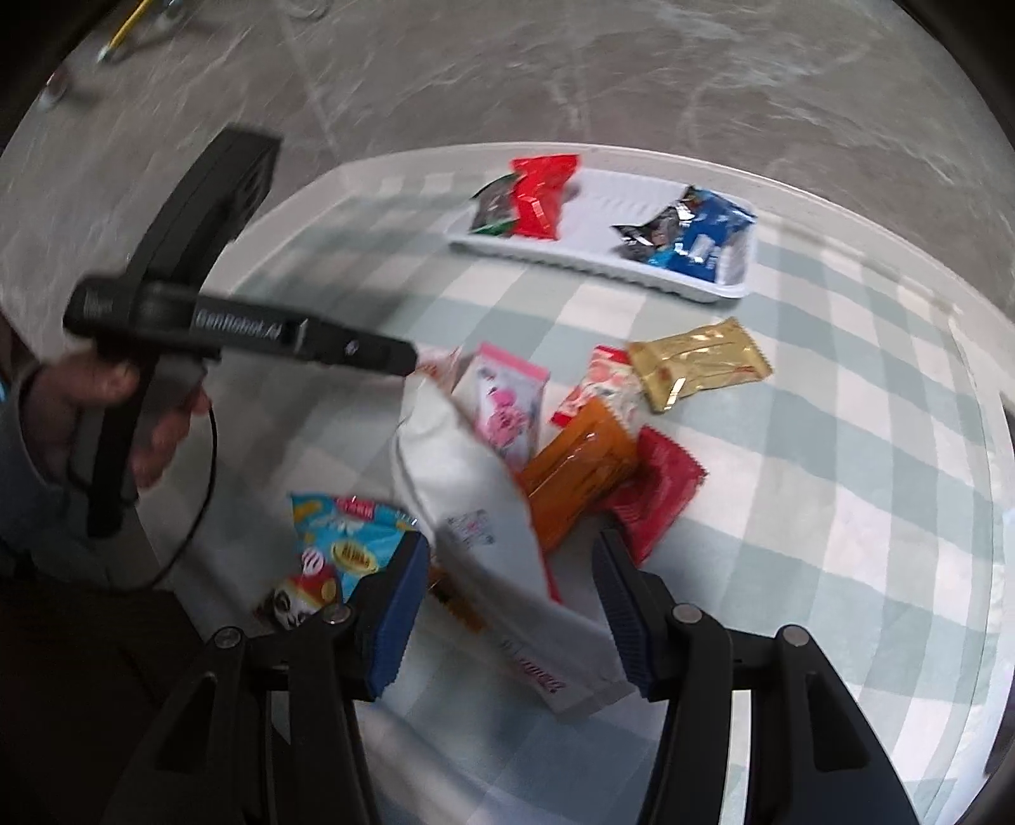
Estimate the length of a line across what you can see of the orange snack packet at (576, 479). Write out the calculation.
Real size ~ 3.4 cm
Edge pixels: (545, 448), (596, 499)
Apparent size = sqrt((596 - 545)**2 + (499 - 448)**2) = 72 px
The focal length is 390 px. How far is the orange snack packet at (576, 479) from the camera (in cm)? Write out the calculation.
Distance from the camera = focal length * real size / apparent size = 390 * 3.4 / 72 = 18.4 cm
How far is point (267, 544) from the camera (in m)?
0.209
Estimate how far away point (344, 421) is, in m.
0.251
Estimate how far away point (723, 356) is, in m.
0.200
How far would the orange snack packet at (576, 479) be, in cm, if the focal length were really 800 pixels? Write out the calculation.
Distance from the camera = focal length * real size / apparent size = 800 * 3.4 / 72 = 37.8 cm
